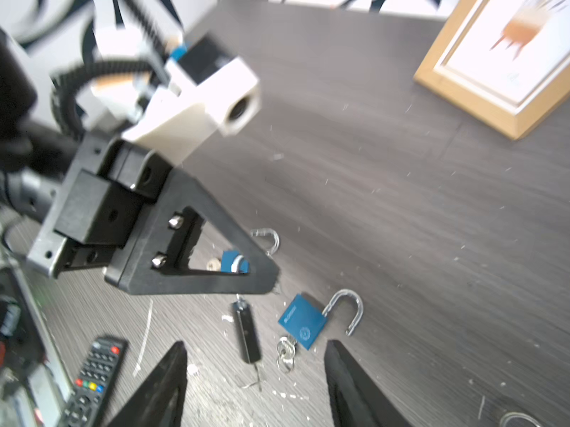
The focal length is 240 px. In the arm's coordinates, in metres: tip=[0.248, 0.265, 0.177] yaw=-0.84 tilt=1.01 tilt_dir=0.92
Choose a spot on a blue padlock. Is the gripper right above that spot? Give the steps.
Blue padlock: at (300, 325)
Going straight down, the gripper lands at: (305, 356)
Gap right in the image ≈ 0.001 m
Gap up in the image ≈ 0.025 m
Image right, in the arm's axes = (cos(yaw), sin(yaw)) = (cos(-0.84), sin(-0.84)) = (0.667, -0.745)
Image up, in the arm's axes = (-sin(yaw), cos(yaw)) = (0.745, 0.667)
Move = gap right × image right + gap up × image up = 0.001 × (0.667, -0.745) + 0.025 × (0.745, 0.667) = (0.019, 0.016) m
Target = tip + move = (0.248, 0.265) + (0.019, 0.016) = (0.267, 0.281) m
Length of the move = √(0.019² + 0.016²) = 0.025 m
Lined up (within 0.02 m)? 0.025 ≥ 0.02, so no
